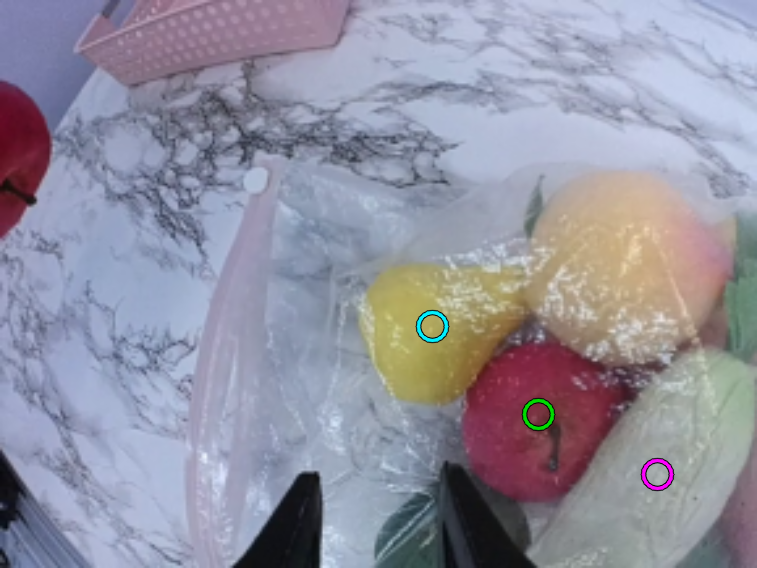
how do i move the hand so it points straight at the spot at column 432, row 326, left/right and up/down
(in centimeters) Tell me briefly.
It needs 2.2 cm right and 0.1 cm up.

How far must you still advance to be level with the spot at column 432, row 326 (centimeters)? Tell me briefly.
7.3 cm or so.

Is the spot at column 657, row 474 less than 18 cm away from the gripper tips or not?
Yes.

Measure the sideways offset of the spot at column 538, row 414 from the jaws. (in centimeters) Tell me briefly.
Close to 6.5 cm right.

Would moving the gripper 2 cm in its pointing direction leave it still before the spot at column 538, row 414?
Yes.

